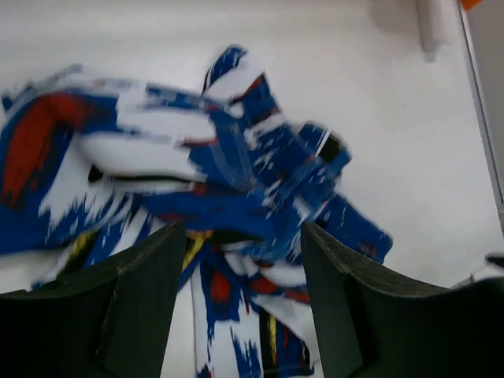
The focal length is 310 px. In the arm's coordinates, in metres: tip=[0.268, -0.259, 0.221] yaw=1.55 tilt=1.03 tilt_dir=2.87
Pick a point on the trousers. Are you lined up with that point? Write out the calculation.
Trousers: at (228, 173)
Going straight down, the gripper lands at: (198, 225)
Error right in the picture ≈ 0.028 m
Error up in the picture ≈ 0.044 m
Picture right, in the arm's axes = (cos(yaw), sin(yaw)) = (cos(1.55), sin(1.55)) = (0.021, 1.000)
Picture up, in the arm's axes = (-sin(yaw), cos(yaw)) = (-1.000, 0.021)
Move = error right · picture right + error up · picture up = 0.028 · (0.021, 1.000) + 0.044 · (-1.000, 0.021) = (-0.043, 0.029) m
Target = tip + move = (0.268, -0.259) + (-0.043, 0.029) = (0.225, -0.230) m
Length of the move = √((-0.043)² + 0.029²) = 0.052 m
Lined up (within 0.02 m)? 0.052 ≥ 0.02, so no
